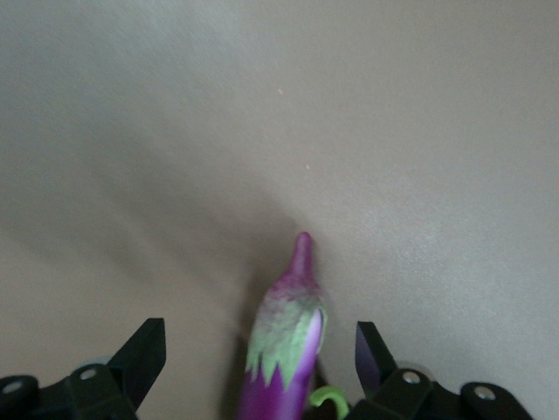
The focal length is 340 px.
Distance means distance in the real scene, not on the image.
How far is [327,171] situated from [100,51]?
135mm

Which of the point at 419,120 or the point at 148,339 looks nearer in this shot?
the point at 148,339

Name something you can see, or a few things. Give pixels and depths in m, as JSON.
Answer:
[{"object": "eggplant", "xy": [284, 351], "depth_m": 0.168}]

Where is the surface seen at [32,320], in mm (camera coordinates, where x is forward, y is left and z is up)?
(197, 147, -63)

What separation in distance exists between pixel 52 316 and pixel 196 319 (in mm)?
84

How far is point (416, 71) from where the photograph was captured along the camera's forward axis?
178 mm

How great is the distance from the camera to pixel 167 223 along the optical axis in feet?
0.620

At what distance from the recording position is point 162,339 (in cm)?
15.1

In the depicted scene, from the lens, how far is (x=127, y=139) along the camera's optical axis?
18.2cm

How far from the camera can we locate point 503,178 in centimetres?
18.7

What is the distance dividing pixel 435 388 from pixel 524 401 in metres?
0.157

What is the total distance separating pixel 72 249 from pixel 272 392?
0.135 meters

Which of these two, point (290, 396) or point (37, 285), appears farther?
point (37, 285)

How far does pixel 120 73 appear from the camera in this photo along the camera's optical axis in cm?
17.7

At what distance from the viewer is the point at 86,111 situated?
18.0 cm

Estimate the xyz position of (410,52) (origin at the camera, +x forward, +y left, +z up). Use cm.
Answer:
(17.6, -6.7, 8.5)

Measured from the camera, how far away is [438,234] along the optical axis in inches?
7.52

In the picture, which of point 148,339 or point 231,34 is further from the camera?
point 231,34
